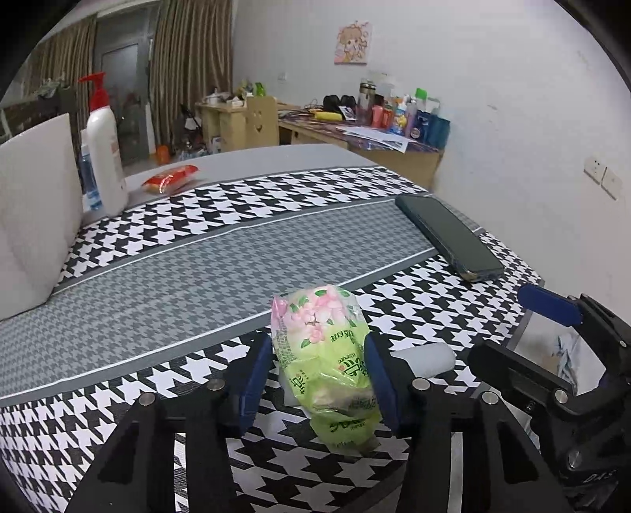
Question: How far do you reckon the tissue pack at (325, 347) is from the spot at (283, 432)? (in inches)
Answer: 2.0in

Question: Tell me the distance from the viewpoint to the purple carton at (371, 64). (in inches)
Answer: I don't see a purple carton.

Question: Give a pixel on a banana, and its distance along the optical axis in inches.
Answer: The camera can't see the banana from here.

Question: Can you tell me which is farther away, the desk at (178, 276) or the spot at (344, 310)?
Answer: the desk at (178, 276)

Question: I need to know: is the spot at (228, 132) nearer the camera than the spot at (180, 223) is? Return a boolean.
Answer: false

